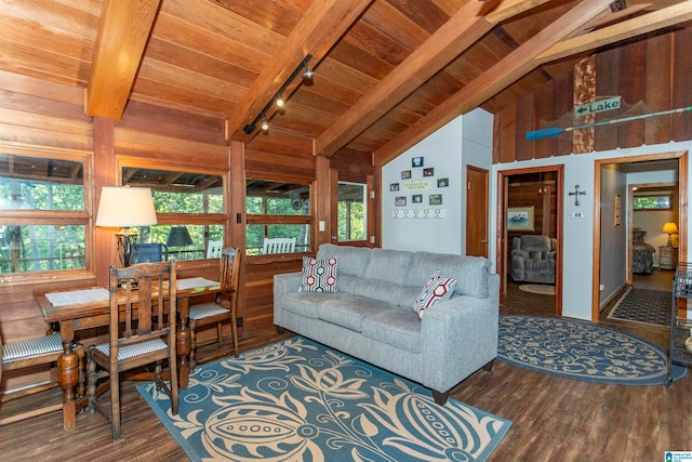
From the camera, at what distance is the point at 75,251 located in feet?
9.91

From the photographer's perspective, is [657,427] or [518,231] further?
[518,231]

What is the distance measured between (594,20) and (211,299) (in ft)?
15.8

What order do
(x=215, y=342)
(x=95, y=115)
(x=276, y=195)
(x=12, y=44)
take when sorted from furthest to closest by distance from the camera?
(x=276, y=195)
(x=215, y=342)
(x=95, y=115)
(x=12, y=44)

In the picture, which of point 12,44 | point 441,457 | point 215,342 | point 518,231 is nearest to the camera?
point 441,457

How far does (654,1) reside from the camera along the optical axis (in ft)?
10.3

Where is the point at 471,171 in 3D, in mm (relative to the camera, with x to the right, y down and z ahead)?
(1806, -853, 4945)

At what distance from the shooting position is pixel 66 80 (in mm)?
2846

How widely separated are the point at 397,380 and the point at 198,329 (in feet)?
7.04

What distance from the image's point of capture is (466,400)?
2527 mm

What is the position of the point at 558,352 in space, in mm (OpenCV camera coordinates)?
(2105, 1200, 3416)

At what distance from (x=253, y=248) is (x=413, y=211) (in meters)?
2.43

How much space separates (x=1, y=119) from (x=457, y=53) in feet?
12.6

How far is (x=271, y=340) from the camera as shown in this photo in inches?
148

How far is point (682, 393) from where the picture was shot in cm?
258

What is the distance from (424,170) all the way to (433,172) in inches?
6.0

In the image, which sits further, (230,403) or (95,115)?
(95,115)

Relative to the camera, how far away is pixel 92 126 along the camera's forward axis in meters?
3.02

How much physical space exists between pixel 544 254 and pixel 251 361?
625 centimetres

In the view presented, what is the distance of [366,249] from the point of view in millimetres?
4004

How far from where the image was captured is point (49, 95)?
280 centimetres

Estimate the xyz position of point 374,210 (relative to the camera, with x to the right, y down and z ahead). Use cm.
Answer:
(47, -34, 566)

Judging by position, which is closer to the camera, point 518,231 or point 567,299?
point 567,299
